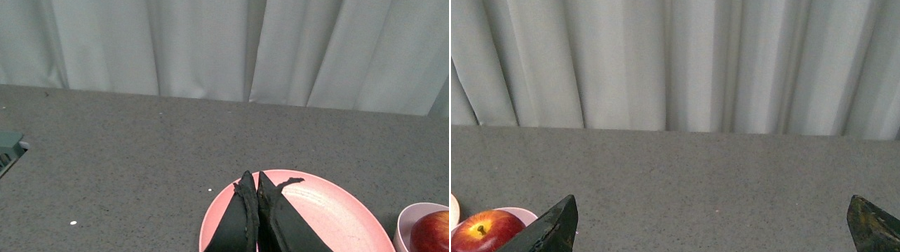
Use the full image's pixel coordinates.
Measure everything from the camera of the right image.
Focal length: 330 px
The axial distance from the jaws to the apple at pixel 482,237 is 6in.
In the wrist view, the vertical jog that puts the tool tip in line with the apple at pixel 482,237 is 8in down.
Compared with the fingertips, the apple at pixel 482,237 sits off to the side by 8in to the left.
